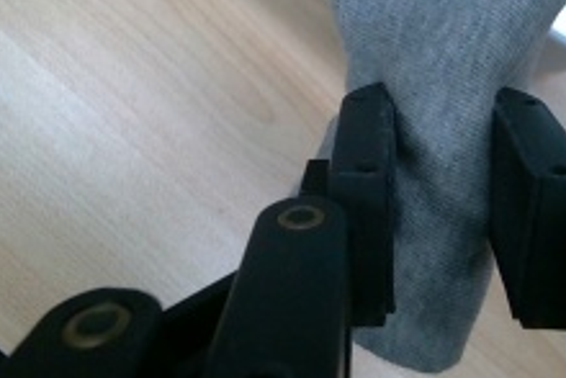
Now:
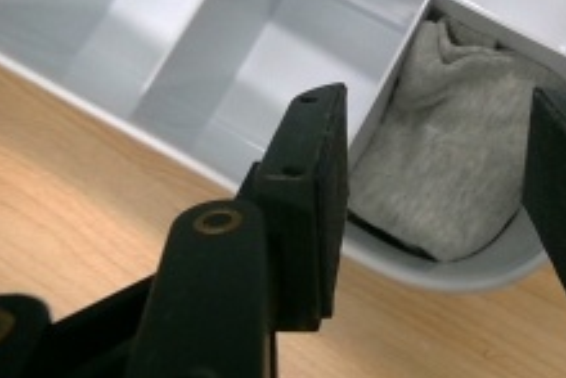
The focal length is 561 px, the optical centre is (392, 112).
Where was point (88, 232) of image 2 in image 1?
out of view
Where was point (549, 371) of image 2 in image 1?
out of view
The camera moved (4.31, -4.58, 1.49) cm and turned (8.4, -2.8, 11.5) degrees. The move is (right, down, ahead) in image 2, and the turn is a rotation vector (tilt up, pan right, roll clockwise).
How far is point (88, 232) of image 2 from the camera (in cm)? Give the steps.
Same point in image 1: out of view, so can't triangulate
Depth ≈ 21.4 cm
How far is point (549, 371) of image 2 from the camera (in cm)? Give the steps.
Same point in image 1: out of view, so can't triangulate
Depth ≈ 20.2 cm
